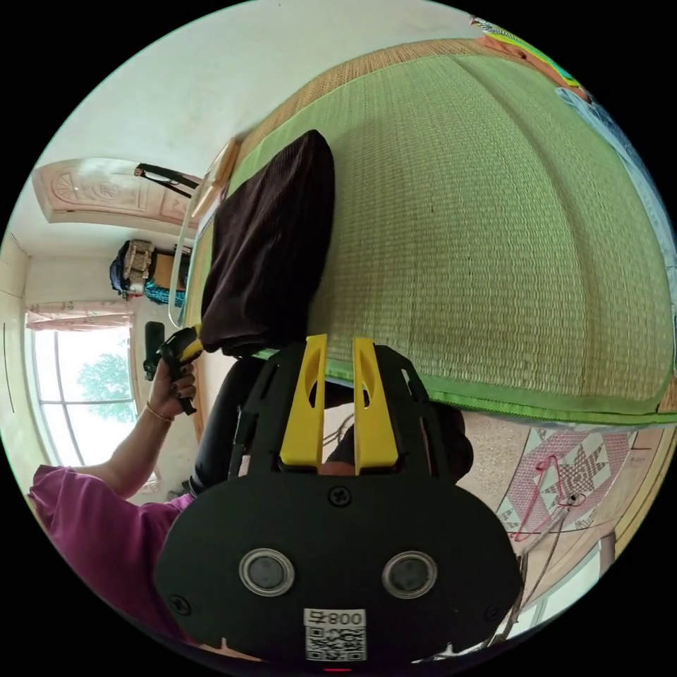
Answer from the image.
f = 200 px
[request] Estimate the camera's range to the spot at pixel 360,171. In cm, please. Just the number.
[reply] 30.6
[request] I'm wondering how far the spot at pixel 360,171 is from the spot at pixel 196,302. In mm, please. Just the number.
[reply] 1075
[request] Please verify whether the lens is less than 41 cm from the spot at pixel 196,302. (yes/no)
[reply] No
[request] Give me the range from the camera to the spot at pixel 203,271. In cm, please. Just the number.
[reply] 88.6
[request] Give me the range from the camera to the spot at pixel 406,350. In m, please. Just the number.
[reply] 0.261
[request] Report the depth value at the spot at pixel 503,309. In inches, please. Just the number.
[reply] 7.3
